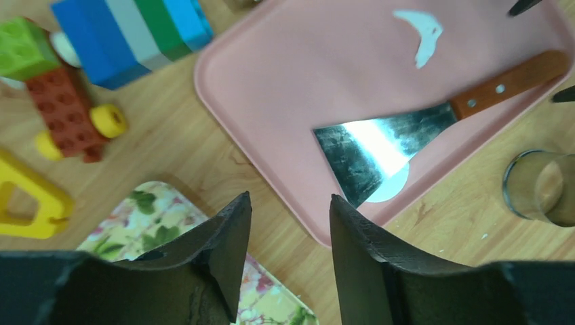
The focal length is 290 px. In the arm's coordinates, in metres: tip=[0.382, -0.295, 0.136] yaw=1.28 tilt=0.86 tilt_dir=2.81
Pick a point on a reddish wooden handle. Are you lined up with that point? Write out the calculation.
Reddish wooden handle: pixel (548, 66)
Spot straight below the gripper: (284, 179)
Offset right in the image: about 0.241 m
Offset up in the image: about 0.108 m
Image right, in the arm's axes = (cos(yaw), sin(yaw)) = (cos(1.28), sin(1.28)) = (0.287, 0.958)
Image up, in the arm's axes = (-sin(yaw), cos(yaw)) = (-0.958, 0.287)
Move = offset right * image right + offset up * image up = 0.241 * (0.287, 0.958) + 0.108 * (-0.958, 0.287) = (-0.034, 0.262) m
Goal = tip + move = (0.382, -0.295) + (-0.034, 0.262) = (0.348, -0.033) m
Distance to move = sqrt((-0.034)^2 + 0.262^2) = 0.264 m
Lined up (within 0.02 m)? 0.264 >= 0.02, so no
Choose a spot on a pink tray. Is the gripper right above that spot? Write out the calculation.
Pink tray: pixel (308, 68)
Spot straight below the gripper: (284, 179)
Offset right in the image: about 0.021 m
Offset up in the image: about 0.101 m
Image right, in the arm's axes = (cos(yaw), sin(yaw)) = (cos(1.28), sin(1.28)) = (0.287, 0.958)
Image up, in the arm's axes = (-sin(yaw), cos(yaw)) = (-0.958, 0.287)
Move = offset right * image right + offset up * image up = 0.021 * (0.287, 0.958) + 0.101 * (-0.958, 0.287) = (-0.091, 0.049) m
Goal = tip + move = (0.382, -0.295) + (-0.091, 0.049) = (0.291, -0.246) m
Distance to move = sqrt((-0.091)^2 + 0.049^2) = 0.103 m
Lined up (within 0.02 m)? 0.103 >= 0.02, so no
